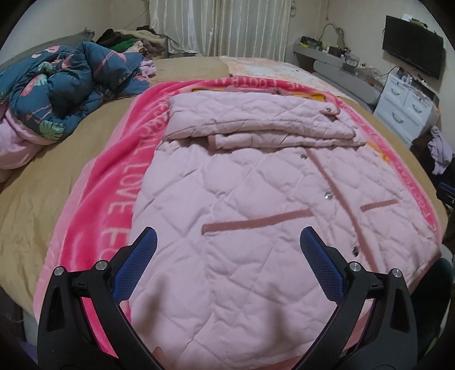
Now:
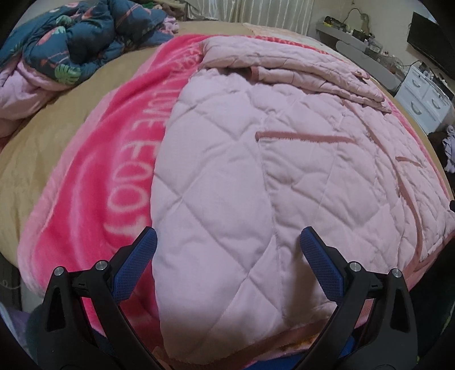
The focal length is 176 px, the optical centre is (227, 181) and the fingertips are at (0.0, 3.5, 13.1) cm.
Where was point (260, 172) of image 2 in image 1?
[203, 264]
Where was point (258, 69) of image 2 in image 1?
[215, 138]
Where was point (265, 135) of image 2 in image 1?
[209, 228]
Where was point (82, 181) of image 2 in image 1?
[76, 259]
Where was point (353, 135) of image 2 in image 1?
[307, 201]
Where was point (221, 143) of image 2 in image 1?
[172, 242]
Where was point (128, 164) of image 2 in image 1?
[109, 250]
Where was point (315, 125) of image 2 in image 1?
[263, 204]
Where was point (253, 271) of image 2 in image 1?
[197, 336]
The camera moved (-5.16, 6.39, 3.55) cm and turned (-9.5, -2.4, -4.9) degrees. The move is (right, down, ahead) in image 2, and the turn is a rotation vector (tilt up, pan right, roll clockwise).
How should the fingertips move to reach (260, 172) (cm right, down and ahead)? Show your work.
Match in image 1: (203, 264)
Lens distortion: too large to triangulate
Depth by eye: about 13.6 cm
Right of the camera = (x - centre x) * depth / focal length = (260 - 227) * 13.6 / 176 = 2.6 cm
Down from the camera = (y - centre y) * depth / focal length = (172 - 181) * 13.6 / 176 = -0.7 cm
Offset = (right, down, depth) - fingertips = (2.6, -0.7, 13.6) - (0.0, 3.5, 13.1) = (2.6, -4.2, 0.5) cm
Would closing now pinch that exact spot? no
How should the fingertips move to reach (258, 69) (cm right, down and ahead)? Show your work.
Match in image 1: (215, 138)
Lens distortion: too large to triangulate
Depth by eye: about 24.7 cm
Right of the camera: about 5.2 cm
Down from the camera: about -18.7 cm
Offset = (right, down, depth) - fingertips = (5.2, -18.7, 24.7) - (0.0, 3.5, 13.1) = (5.2, -22.2, 11.6) cm
Would closing now pinch that exact spot? no
